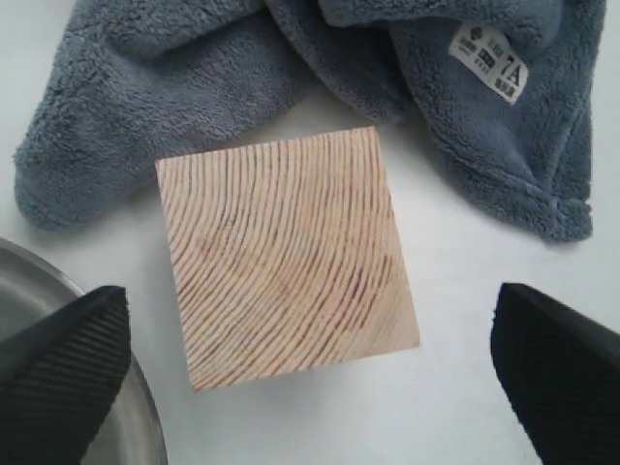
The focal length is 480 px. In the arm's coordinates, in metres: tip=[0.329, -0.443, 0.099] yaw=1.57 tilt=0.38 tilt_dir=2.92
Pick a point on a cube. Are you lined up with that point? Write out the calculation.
Cube: at (286, 256)
Going straight down, the gripper lands at: (302, 307)
Offset right in the picture ~ -0.006 m
Offset up in the picture ~ 0.017 m
Picture right, in the arm's axes = (cos(yaw), sin(yaw)) = (cos(1.57), sin(1.57)) = (0.001, 1.000)
Picture up, in the arm's axes = (-sin(yaw), cos(yaw)) = (-1.000, 0.001)
Move = offset right * picture right + offset up * picture up = -0.006 * (0.001, 1.000) + 0.017 * (-1.000, 0.001) = (-0.017, -0.006) m
Goal = tip + move = (0.329, -0.443) + (-0.017, -0.006) = (0.312, -0.449) m
Distance to move = sqrt((-0.017)**2 + (-0.006)**2) = 0.018 m
Lined up (within 0.02 m)? 0.018 < 0.02, so yes
